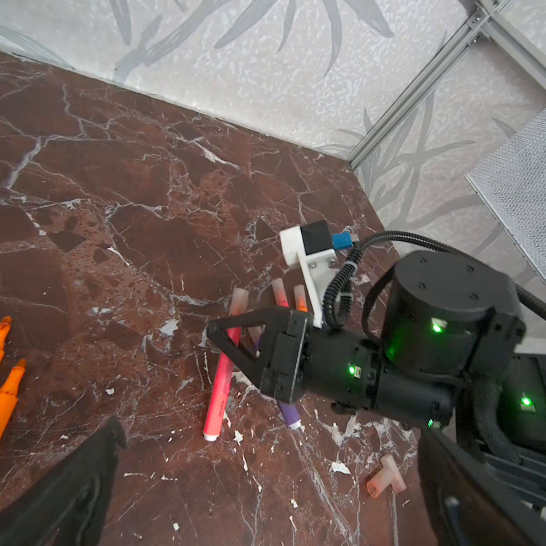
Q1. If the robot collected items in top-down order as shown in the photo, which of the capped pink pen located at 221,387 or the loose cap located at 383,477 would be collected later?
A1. the loose cap

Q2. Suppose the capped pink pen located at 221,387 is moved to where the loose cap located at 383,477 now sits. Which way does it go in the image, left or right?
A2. right

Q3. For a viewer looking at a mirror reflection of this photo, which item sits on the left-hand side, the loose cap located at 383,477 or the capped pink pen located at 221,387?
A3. the loose cap

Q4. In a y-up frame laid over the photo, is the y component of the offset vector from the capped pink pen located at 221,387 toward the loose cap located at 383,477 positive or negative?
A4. negative

